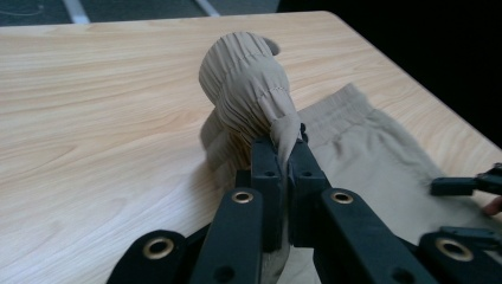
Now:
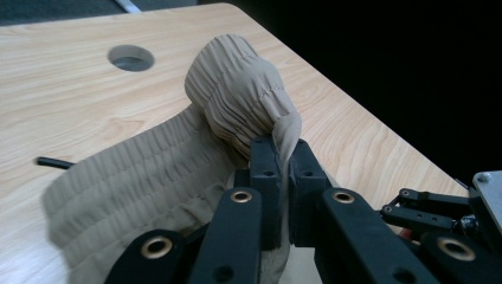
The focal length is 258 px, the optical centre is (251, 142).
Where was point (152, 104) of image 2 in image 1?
hidden
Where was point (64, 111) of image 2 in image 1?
hidden
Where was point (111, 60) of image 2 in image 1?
hidden
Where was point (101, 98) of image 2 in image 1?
hidden
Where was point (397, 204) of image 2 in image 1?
[487, 174]
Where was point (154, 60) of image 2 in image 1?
[279, 50]
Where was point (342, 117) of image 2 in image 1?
[429, 112]
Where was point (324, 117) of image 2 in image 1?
[413, 110]
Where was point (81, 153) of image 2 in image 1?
hidden
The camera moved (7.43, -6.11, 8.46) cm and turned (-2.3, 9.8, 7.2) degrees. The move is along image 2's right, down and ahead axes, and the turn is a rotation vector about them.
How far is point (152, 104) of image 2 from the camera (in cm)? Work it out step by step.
Same point in image 1: hidden, so can't triangulate
Estimated depth ≈ 26.7 cm
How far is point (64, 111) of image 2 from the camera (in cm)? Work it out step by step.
Same point in image 1: hidden, so can't triangulate
Estimated depth ≈ 22.9 cm
